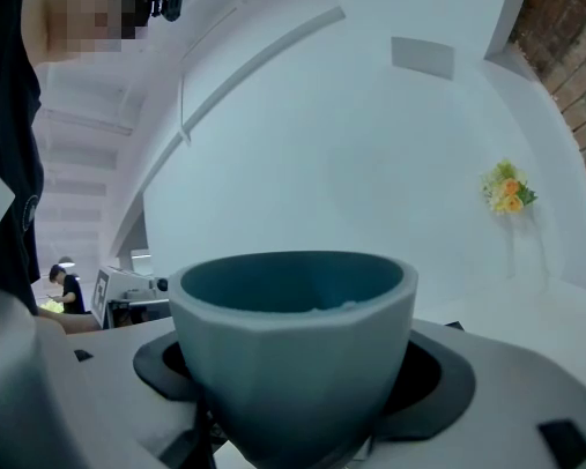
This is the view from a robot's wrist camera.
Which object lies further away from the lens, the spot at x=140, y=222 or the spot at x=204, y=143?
the spot at x=140, y=222
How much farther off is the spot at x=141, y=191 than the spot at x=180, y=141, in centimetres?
42.8cm
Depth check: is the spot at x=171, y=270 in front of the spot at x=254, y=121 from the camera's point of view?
no
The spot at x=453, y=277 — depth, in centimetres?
44.8cm
